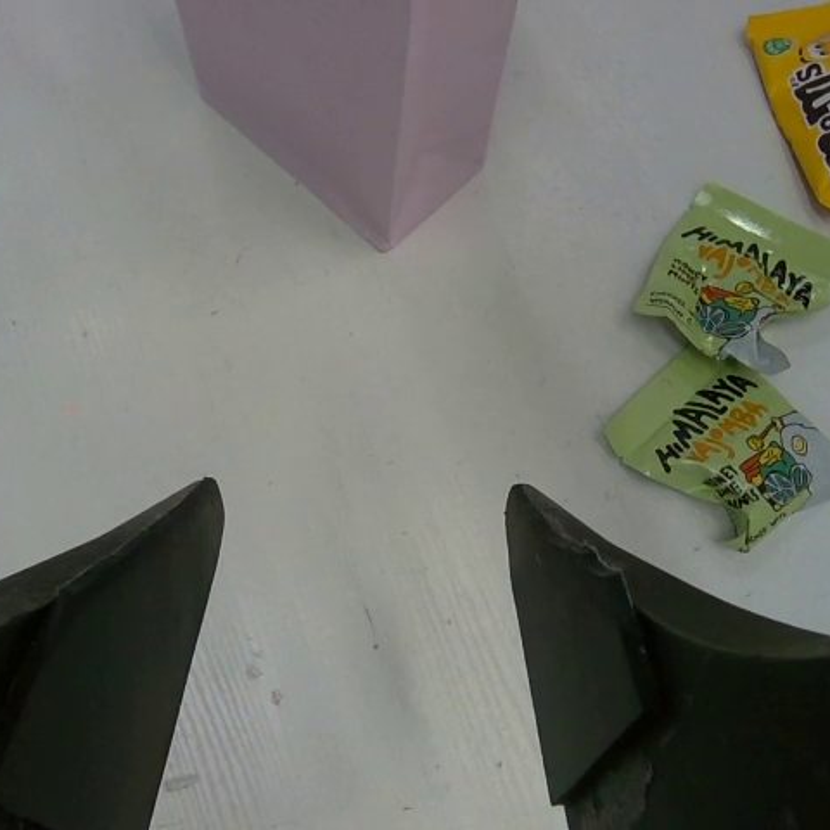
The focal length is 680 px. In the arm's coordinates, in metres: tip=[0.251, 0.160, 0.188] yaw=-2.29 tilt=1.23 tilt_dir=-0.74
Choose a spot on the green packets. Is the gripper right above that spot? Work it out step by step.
Green packets: at (725, 348)
Where the gripper would land: (358, 587)
Offset right in the picture ≈ 0.179 m
Offset up in the picture ≈ 0.116 m
Picture right, in the arm's axes = (cos(yaw), sin(yaw)) = (cos(-2.29), sin(-2.29)) = (-0.659, -0.752)
Picture up, in the arm's axes = (-sin(yaw), cos(yaw)) = (0.752, -0.659)
Move = offset right · picture right + offset up · picture up = 0.179 · (-0.659, -0.752) + 0.116 · (0.752, -0.659) = (-0.031, -0.211) m
Goal = tip + move = (0.251, 0.160) + (-0.031, -0.211) = (0.220, -0.051) m
Distance to move = √((-0.031)² + (-0.211)²) = 0.213 m
Lined up (within 0.02 m)? 0.213 ≥ 0.02, so no
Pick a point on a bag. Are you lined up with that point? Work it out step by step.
Bag: at (355, 95)
Where the gripper would land: (358, 587)
Offset right in the picture ≈ -0.006 m
Offset up in the picture ≈ 0.189 m
Picture right, in the arm's axes = (cos(yaw), sin(yaw)) = (cos(-2.29), sin(-2.29)) = (-0.659, -0.752)
Picture up, in the arm's axes = (-sin(yaw), cos(yaw)) = (0.752, -0.659)
Move = offset right · picture right + offset up · picture up = -0.006 · (-0.659, -0.752) + 0.189 · (0.752, -0.659) = (0.146, -0.120) m
Goal = tip + move = (0.251, 0.160) + (0.146, -0.120) = (0.397, 0.040) m
Distance to move = √(0.146² + (-0.120)²) = 0.189 m
Lined up (within 0.02 m)? 0.189 ≥ 0.02, so no
